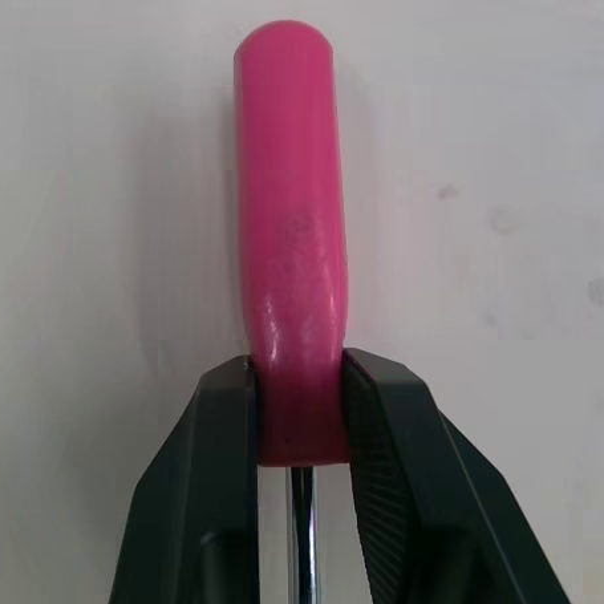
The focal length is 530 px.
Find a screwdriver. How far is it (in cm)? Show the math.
Location: (287, 199)
Endpoints: (247, 332), (345, 326)
Size in pixels = √((345 - 247)² + (332 - 326)²) = 98 px
Real size ≈ 1.7 cm
Distance = focal length × real size / size in pixels = 530 × 1.7 / 98 = 9.2 cm
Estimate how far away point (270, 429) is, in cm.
8.8
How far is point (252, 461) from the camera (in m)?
0.065
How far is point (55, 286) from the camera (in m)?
0.115
